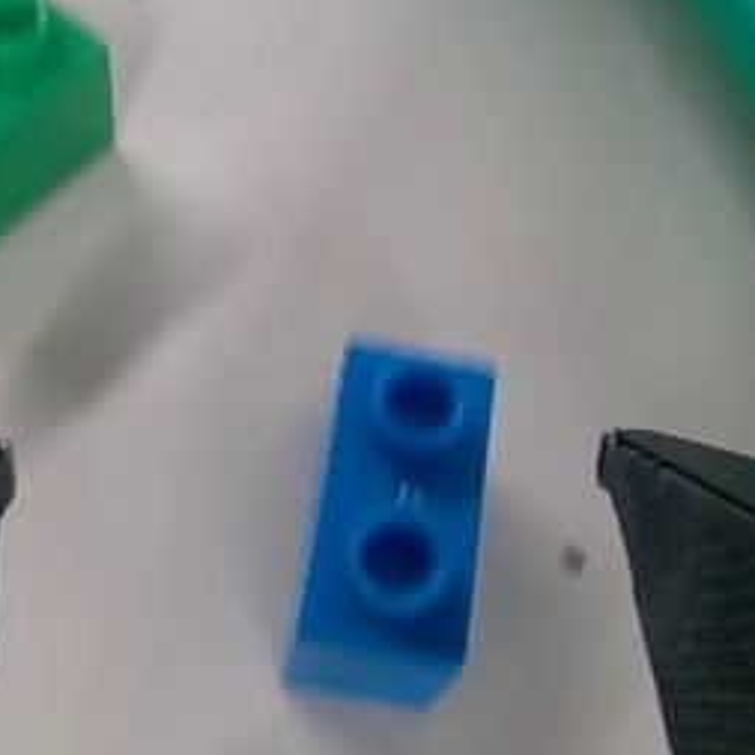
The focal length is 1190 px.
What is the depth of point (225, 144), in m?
0.16
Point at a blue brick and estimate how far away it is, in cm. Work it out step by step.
Location: (380, 625)
Edge pixels: (368, 696), (434, 357)
Span in the image = sqrt((434 - 368)^2 + (696 - 357)^2) = 345 px
True span ≈ 3.5 cm
Depth = focal length * true span / span in the image = 1190 * 3.5 / 345 = 12.1 cm
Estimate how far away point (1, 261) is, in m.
0.15
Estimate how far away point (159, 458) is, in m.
0.14
